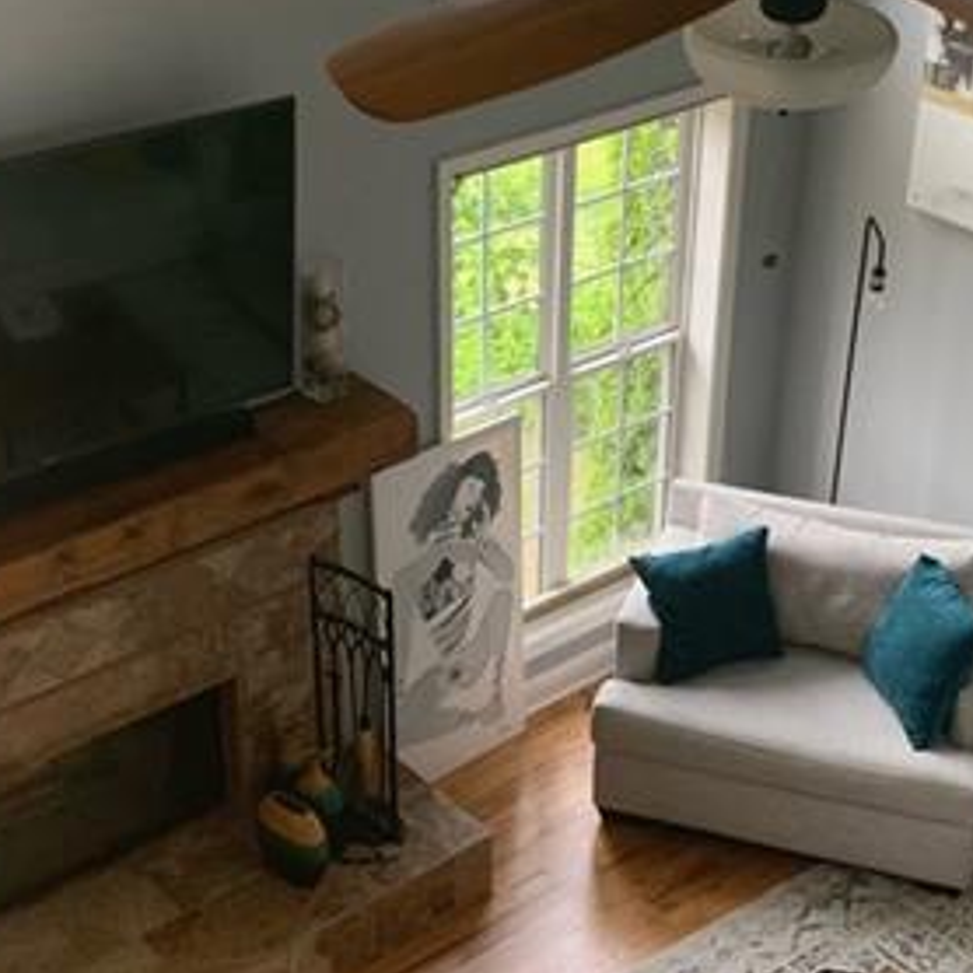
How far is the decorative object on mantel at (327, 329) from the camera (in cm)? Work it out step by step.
Endpoints: (317, 266), (326, 396)
True size ≈ 34.4 cm
Size in pixels = √((326 - 317)² + (396 - 266)²) = 130 px
Focal length ≈ 2090 px
Depth = focal length · true size / size in pixels = 2090 · 34.4 / 130 = 553.0 cm
